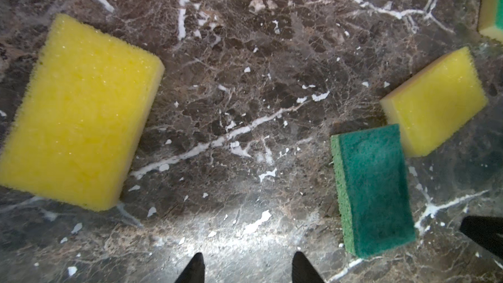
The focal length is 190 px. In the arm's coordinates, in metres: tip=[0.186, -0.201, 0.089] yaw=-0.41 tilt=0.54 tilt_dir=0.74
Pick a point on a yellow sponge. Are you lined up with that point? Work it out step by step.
Yellow sponge: at (82, 113)
Spot straight below the gripper: (224, 216)
Offset right in the image: about -0.101 m
Offset up in the image: about 0.079 m
Image right, in the arm's axes = (cos(yaw), sin(yaw)) = (cos(-0.41), sin(-0.41)) = (0.917, -0.399)
Image up, in the arm's axes = (-sin(yaw), cos(yaw)) = (0.399, 0.917)
Move = offset right * image right + offset up * image up = -0.101 * (0.917, -0.399) + 0.079 * (0.399, 0.917) = (-0.061, 0.113) m
Target = tip + move = (0.186, -0.201) + (-0.061, 0.113) = (0.125, -0.088) m
Length of the move = sqrt((-0.061)^2 + 0.113^2) = 0.128 m
Lined up (within 0.02 m)? 0.128 >= 0.02, so no
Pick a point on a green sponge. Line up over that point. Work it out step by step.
Green sponge: at (377, 221)
Spot straight below the gripper: (224, 216)
Offset right in the image: about 0.151 m
Offset up in the image: about -0.011 m
Image right, in the arm's axes = (cos(yaw), sin(yaw)) = (cos(-0.41), sin(-0.41)) = (0.917, -0.399)
Image up, in the arm's axes = (-sin(yaw), cos(yaw)) = (0.399, 0.917)
Move = offset right * image right + offset up * image up = 0.151 * (0.917, -0.399) + (-0.011) * (0.399, 0.917) = (0.134, -0.070) m
Target = tip + move = (0.186, -0.201) + (0.134, -0.070) = (0.320, -0.271) m
Length of the move = sqrt(0.134^2 + (-0.070)^2) = 0.151 m
Already lined up (within 0.02 m)? 0.151 >= 0.02, so no
